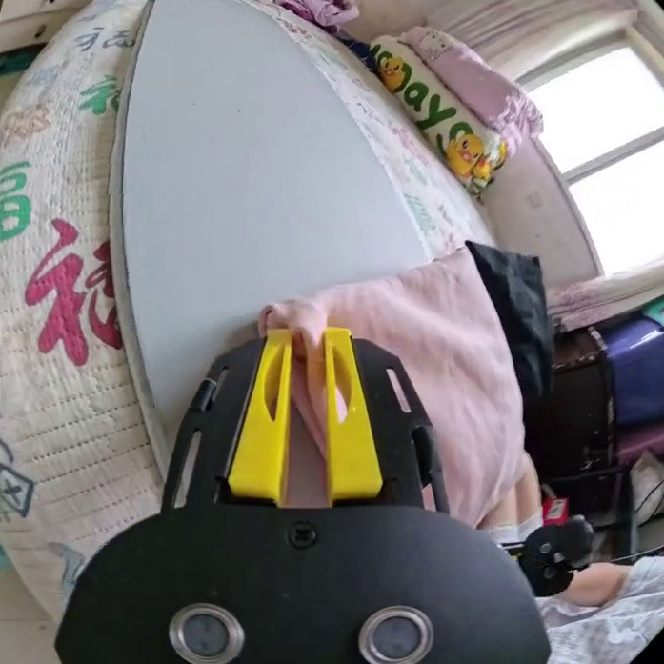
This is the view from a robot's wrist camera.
what is distance of point x=493, y=212 to the camera about 1473 millimeters
Range to point x=106, y=331? about 137 millimeters
Report the point-to-point distance between point x=197, y=367 and point x=493, y=212. about 1915 millimeters
How far into the scene is point x=528, y=243, counting from the camera? about 1373 millimeters
